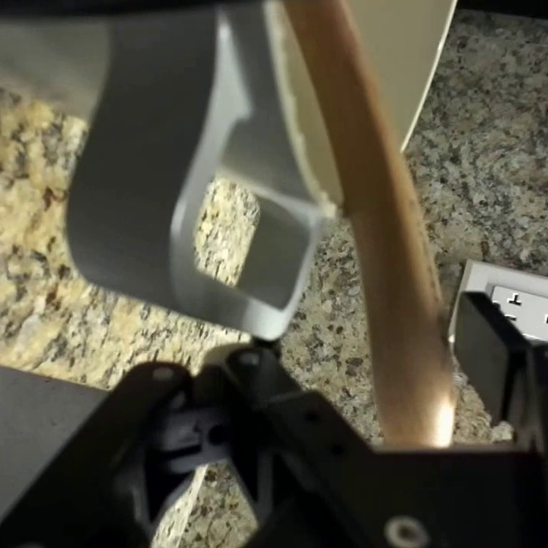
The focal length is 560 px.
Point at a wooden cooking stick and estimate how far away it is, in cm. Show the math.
Position in the image: (399, 278)
Edges: (351, 226), (420, 210)
Span in the image = √((420 − 351)² + (226 − 210)²) = 71 px
Actual span ≈ 1.7 cm
Depth = focal length × actual span / span in the image = 560 × 1.7 / 71 = 13.4 cm
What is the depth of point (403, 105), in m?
0.21
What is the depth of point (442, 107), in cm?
49.7
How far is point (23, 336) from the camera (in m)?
0.20
